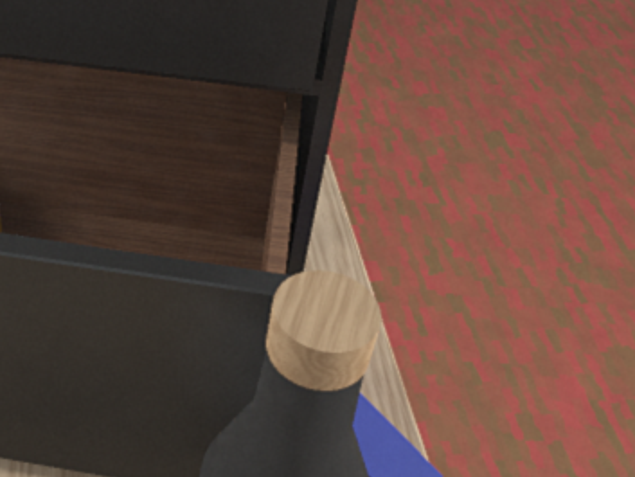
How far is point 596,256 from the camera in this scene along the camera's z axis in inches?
73.63

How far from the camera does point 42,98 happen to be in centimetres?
51.7

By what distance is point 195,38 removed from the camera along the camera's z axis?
409 millimetres

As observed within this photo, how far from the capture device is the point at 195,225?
1.916 ft

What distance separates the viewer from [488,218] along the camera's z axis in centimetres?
190.4

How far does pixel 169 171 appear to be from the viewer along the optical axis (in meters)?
0.553

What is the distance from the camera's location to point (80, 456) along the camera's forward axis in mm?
441
